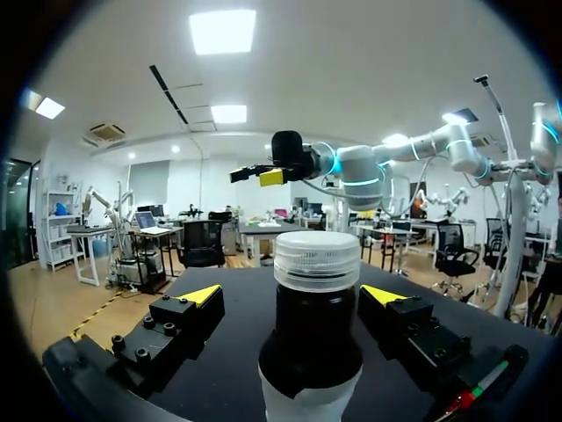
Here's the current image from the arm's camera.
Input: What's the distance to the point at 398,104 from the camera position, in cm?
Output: 194.3 cm
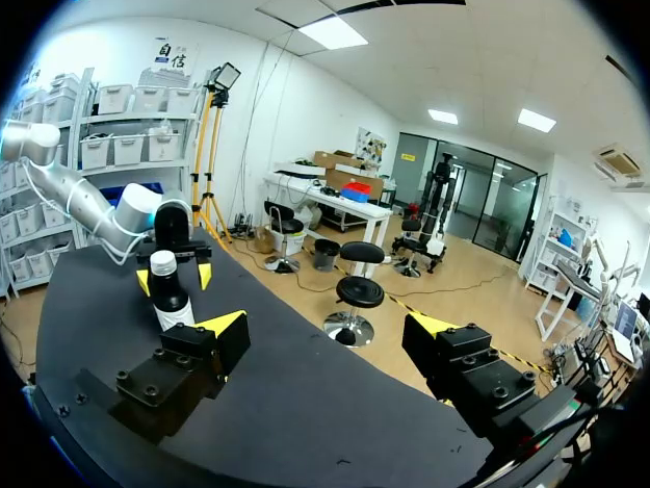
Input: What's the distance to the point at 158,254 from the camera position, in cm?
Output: 25.0 cm
